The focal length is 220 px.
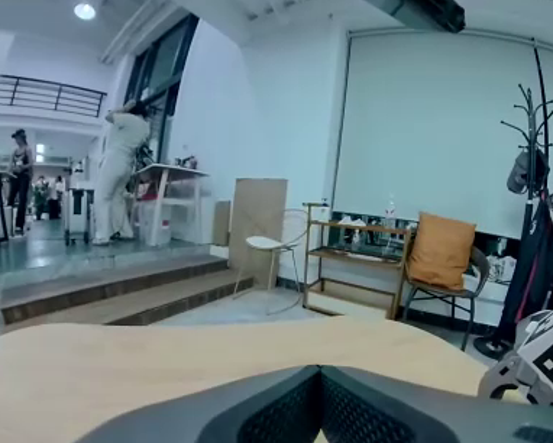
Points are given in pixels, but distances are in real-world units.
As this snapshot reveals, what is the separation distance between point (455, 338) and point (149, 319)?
1.99 m

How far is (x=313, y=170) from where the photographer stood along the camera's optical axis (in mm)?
1819

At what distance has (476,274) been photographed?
1.20m

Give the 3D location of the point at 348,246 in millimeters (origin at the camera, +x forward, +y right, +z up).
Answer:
(1820, 618, -212)

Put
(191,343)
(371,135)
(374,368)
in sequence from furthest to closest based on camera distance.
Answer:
1. (371,135)
2. (191,343)
3. (374,368)

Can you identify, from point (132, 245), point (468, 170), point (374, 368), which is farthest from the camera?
point (132, 245)

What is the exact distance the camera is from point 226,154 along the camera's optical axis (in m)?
2.40

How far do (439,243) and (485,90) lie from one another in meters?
1.39

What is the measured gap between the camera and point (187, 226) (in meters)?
2.44

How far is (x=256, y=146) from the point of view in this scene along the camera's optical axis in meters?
2.17

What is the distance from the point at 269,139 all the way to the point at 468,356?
2.13 meters

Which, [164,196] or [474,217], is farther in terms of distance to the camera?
[164,196]

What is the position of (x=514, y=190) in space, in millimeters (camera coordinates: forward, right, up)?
(894, 1435, 275)

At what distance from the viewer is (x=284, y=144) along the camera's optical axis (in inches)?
78.34

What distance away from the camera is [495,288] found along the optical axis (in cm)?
101.0

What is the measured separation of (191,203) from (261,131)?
0.97m

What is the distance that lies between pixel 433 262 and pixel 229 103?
8.297 feet

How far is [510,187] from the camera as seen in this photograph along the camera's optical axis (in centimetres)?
92.8

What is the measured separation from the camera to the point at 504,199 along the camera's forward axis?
1.11 metres

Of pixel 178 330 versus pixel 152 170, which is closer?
pixel 178 330

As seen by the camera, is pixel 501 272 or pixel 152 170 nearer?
pixel 501 272

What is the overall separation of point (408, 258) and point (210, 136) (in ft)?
7.99

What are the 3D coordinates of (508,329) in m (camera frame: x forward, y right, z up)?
(0.783, 1.433, -0.620)
